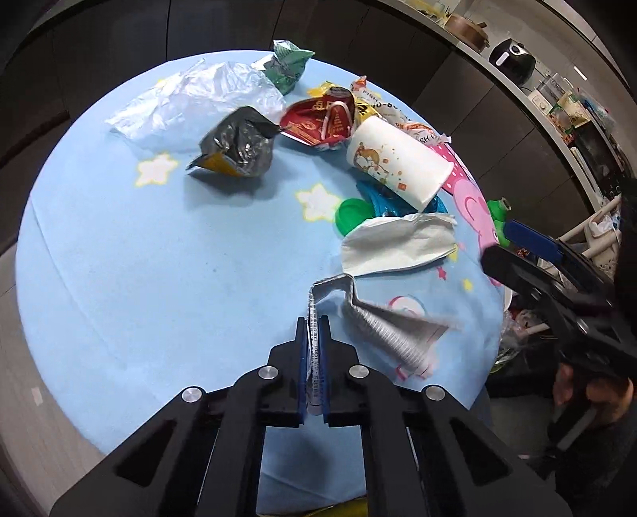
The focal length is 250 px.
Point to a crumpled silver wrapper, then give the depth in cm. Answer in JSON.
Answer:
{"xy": [378, 322], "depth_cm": 12.3}

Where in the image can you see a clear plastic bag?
(199, 100)

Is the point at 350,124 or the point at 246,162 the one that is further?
the point at 350,124

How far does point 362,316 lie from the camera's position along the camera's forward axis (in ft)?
0.409

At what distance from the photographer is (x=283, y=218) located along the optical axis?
17.1 cm

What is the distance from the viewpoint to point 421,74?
94.2 cm

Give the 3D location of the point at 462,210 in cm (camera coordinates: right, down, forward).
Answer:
(18.0, -6.8, 24.9)

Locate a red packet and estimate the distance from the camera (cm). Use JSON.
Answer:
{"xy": [319, 119], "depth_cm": 21.5}

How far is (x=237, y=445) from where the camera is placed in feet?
0.149

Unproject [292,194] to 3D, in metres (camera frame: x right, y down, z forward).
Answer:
(-0.016, -0.056, 0.182)

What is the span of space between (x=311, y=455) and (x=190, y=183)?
0.201 meters

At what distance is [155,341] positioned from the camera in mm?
113

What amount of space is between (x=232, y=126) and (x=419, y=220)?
0.147 m

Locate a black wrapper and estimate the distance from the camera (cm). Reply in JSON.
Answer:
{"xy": [239, 147], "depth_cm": 13.9}

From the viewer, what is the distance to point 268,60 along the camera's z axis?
0.223 meters

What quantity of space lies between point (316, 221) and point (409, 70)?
132.5 cm

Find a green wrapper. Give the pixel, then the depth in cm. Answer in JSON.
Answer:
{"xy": [287, 64], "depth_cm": 21.0}

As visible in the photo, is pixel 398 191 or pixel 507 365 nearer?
pixel 398 191

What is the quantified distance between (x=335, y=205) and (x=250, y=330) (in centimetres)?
11.5

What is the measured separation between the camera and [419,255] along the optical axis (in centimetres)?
18.1

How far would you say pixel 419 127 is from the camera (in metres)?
0.220

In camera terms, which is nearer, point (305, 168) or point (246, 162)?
point (246, 162)
